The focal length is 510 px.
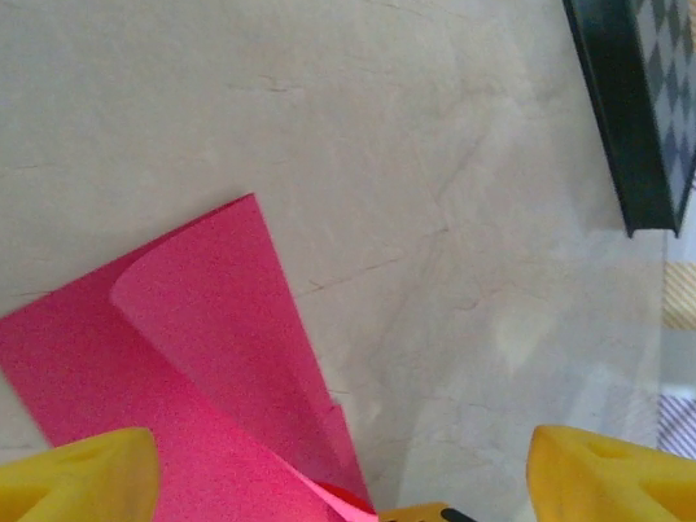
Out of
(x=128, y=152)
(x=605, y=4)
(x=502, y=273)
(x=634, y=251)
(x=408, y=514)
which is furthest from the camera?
(x=634, y=251)

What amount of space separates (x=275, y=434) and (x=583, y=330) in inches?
13.11

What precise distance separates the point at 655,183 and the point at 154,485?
50.1cm

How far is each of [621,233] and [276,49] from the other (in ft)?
1.42

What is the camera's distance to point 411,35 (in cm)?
25.2

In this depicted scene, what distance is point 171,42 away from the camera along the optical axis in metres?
0.16

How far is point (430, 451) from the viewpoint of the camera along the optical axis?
0.28 metres

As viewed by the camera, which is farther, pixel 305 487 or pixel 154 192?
pixel 305 487

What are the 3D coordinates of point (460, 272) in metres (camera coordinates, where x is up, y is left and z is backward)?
(-0.007, -0.064, -0.292)

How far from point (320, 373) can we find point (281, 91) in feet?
0.38

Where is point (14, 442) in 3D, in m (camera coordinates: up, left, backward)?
(-0.049, 0.090, -0.134)

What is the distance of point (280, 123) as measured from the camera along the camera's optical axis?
0.641 feet

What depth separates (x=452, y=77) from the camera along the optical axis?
11.05 inches

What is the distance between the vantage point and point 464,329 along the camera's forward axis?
29.8 cm

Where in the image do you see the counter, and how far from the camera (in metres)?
(191, 68), 0.168 metres

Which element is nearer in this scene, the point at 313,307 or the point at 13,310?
the point at 13,310

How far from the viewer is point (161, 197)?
0.532 ft

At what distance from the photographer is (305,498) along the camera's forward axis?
0.21m
